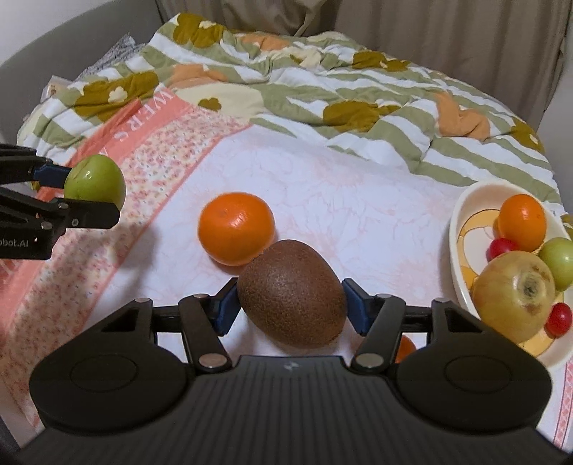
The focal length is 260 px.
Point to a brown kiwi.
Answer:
(292, 293)

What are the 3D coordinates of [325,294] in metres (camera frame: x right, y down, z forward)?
(0.017, 0.034, 0.120)

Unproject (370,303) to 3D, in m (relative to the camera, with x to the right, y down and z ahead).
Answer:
(0.033, 0.034, 0.102)

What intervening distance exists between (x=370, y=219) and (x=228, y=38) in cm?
92.8

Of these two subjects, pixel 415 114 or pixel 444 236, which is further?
pixel 415 114

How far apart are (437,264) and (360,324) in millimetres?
137

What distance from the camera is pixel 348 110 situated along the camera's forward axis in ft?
2.045

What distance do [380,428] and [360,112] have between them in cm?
66.5

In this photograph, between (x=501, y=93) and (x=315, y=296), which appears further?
(x=501, y=93)

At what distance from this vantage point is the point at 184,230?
0.742 ft

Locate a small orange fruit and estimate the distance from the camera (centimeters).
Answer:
[404, 349], 13.5 centimeters

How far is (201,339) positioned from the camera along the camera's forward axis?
0.222 ft

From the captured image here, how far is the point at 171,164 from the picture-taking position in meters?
0.278

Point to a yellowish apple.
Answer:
(516, 293)

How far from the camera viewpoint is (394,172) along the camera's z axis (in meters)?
0.281

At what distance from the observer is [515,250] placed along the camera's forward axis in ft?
0.576

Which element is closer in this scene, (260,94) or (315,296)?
(315,296)

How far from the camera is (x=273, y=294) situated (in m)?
0.119

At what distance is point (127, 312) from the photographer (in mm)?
77

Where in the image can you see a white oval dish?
[460,250]

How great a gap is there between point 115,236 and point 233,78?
70.8cm

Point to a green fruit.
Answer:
(558, 260)
